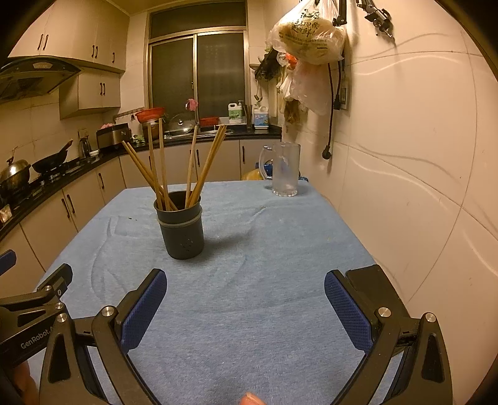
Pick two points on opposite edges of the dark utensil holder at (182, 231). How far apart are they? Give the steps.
Physical size ~ 12.5 cm
Opposite edges: (174, 191), (192, 257)
Size in pixels = sqrt((192 - 174)**2 + (257 - 191)**2) = 68 px
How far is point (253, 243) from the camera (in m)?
0.367
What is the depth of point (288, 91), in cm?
83.6
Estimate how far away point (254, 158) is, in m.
1.520
